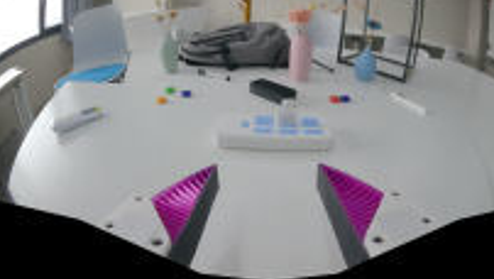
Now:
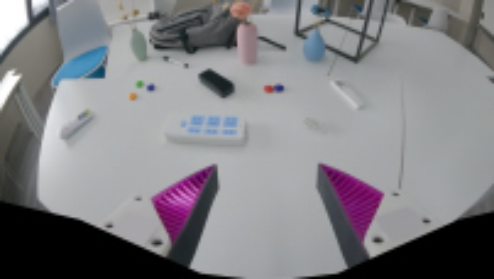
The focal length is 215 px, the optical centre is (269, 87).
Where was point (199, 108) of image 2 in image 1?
[256, 114]
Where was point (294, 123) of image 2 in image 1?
[375, 127]
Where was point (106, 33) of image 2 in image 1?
[125, 50]
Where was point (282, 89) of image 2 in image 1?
[348, 99]
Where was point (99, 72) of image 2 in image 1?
[114, 81]
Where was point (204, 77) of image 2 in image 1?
[257, 85]
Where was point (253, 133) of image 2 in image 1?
[335, 137]
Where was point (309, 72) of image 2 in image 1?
[366, 88]
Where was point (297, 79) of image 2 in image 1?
[357, 93]
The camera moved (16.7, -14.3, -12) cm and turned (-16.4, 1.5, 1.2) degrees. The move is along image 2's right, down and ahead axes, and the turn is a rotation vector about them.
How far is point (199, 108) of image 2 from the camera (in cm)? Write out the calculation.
In image 1: (256, 114)
Lens distortion: small
Corrected for the turn = (256, 114) rotated by (16.4, -1.5, -1.2) degrees = (250, 52)
Shift in y = 52 − 108 = -56 px
Pixels from centre = 52 − 87 = -35 px
Depth = (focal length × move down − pixels from centre × move ahead) / shift = (215 × (-14.3) − (-35) × (-12)) / (-56) = (-3074.5 − 420) / (-56) = -3494.5 / (-56) = 62.4 cm
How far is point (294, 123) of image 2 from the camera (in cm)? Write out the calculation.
In image 1: (375, 127)
Lens distortion: too large to triangulate
Depth ≈ 58.5 cm
